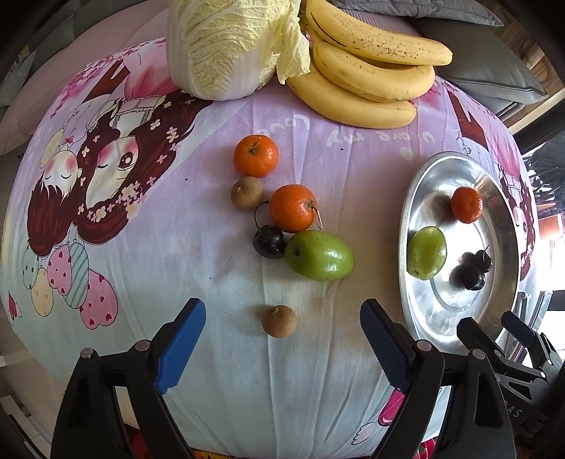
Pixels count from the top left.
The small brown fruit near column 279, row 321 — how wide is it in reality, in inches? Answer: 1.0in.
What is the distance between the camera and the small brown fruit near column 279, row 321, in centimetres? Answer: 14.8cm.
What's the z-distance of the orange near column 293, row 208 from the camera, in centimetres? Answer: 15.1cm.
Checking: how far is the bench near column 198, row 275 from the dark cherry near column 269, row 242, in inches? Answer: 2.6in.
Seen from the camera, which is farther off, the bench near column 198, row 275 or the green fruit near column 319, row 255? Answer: The bench.
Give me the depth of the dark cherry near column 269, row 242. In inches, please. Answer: 6.2in.
